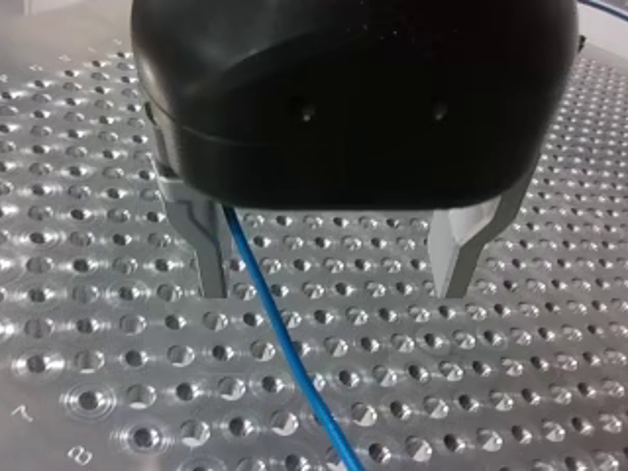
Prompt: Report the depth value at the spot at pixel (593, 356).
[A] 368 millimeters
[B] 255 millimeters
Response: [B]

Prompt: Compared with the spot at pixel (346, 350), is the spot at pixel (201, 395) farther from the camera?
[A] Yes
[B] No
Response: [B]

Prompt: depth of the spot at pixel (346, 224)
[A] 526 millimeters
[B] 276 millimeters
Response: [B]

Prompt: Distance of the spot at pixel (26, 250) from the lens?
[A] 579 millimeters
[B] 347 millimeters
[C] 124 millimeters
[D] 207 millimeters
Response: [D]

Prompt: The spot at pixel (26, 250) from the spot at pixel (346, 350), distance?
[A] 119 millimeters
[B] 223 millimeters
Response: [A]

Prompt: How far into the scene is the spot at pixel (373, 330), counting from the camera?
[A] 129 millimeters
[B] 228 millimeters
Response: [B]

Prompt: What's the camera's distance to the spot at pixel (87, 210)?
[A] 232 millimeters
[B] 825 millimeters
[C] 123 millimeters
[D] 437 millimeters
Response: [A]

